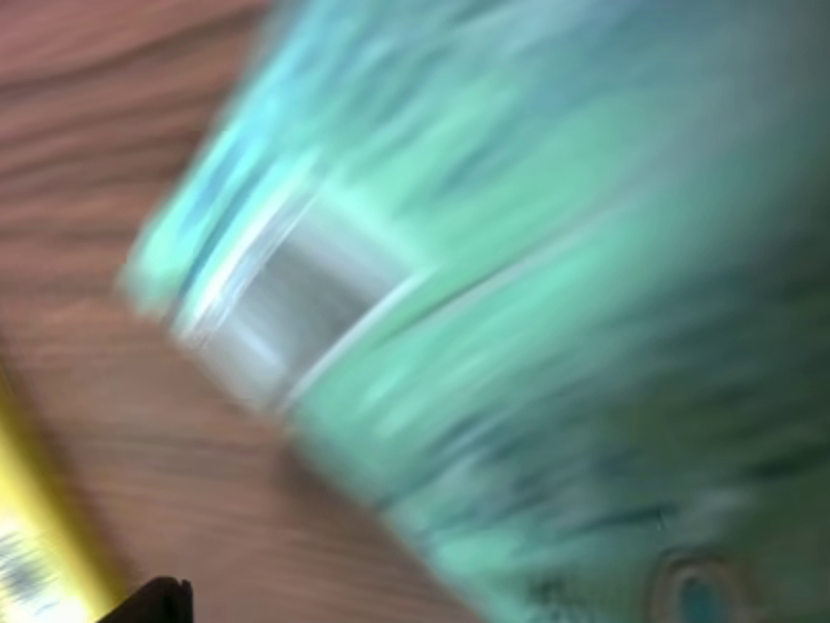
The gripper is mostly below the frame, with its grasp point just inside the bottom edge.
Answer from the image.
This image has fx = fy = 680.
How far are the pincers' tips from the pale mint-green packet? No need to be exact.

0.06 m.

